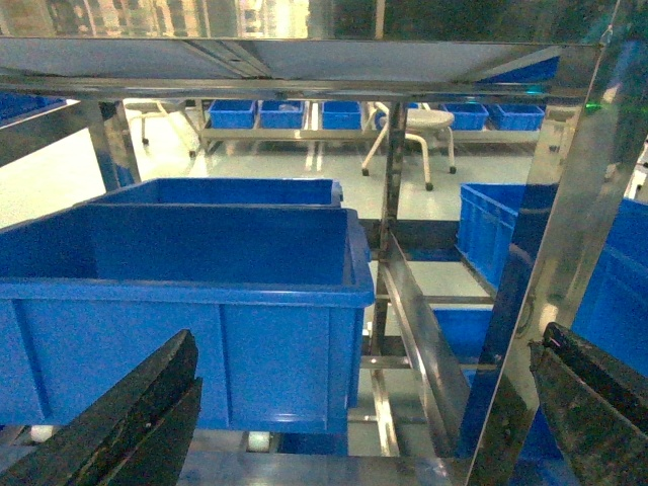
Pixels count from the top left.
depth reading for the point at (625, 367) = 3.3 in
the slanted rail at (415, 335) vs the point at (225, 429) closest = the point at (225, 429)
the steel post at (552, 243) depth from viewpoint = 9.6 in
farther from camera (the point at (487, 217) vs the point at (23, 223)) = the point at (487, 217)
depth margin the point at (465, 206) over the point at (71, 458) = 37.0 in
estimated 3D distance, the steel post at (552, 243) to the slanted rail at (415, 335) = 17.3 in
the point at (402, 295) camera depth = 30.6 in
